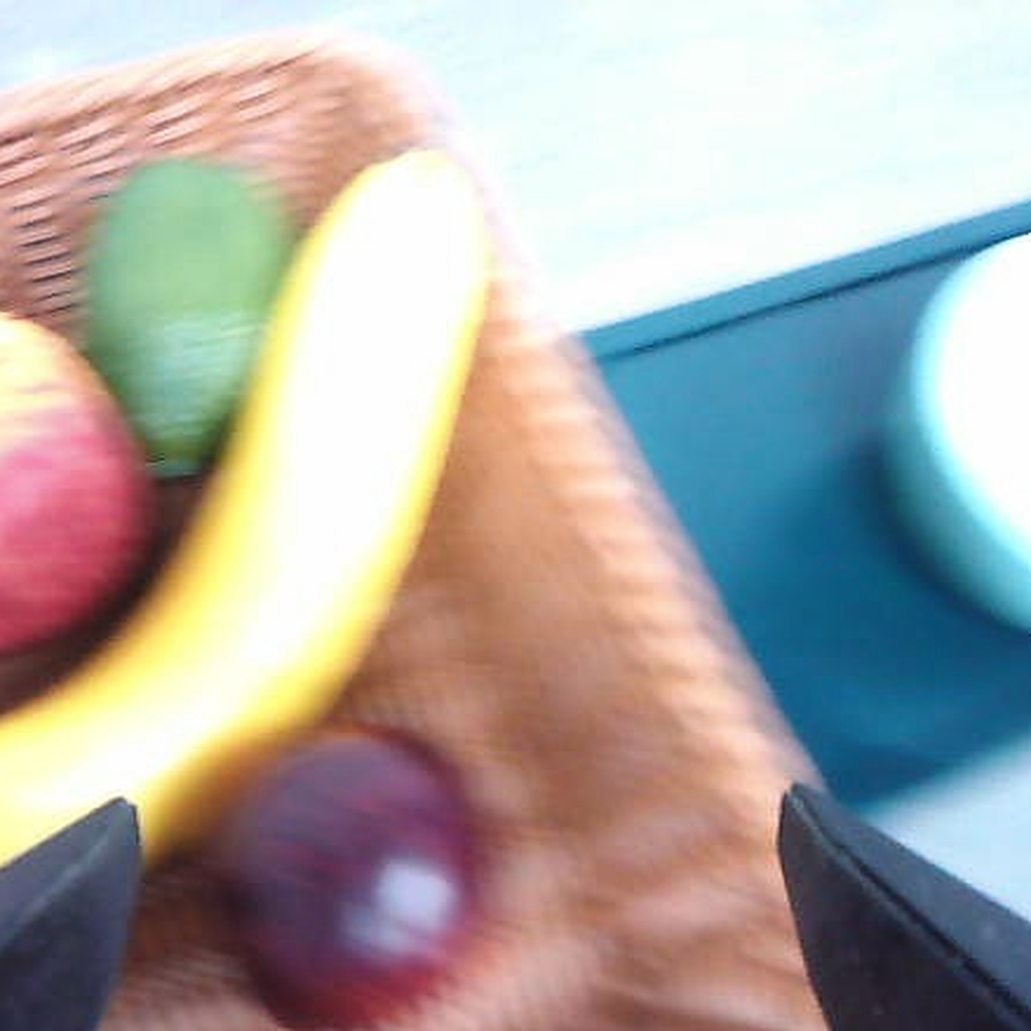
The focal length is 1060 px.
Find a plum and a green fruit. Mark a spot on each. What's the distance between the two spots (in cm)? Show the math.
Plum: pixel (355, 877), depth ≈ 19.2 cm
Green fruit: pixel (184, 304), depth ≈ 24.8 cm
Offset across the image ≈ 12.5 cm
Depth offset = 24.8 - 19.2 = 5.6 cm
Straight-line distance = √(offset across the image² + depth offset²) = √(12.5² + 5.6²) = 13.7 cm
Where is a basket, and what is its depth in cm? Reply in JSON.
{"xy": [635, 778], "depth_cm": 23.4}
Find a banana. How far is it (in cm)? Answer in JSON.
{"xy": [261, 567], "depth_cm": 23.0}
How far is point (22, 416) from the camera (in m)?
0.214
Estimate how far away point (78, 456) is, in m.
0.217
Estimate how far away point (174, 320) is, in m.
0.247
